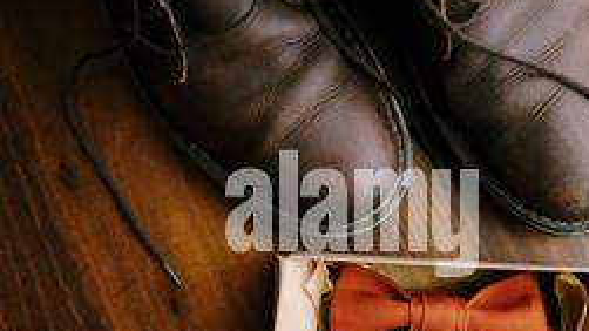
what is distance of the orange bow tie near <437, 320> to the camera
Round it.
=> 70 centimetres
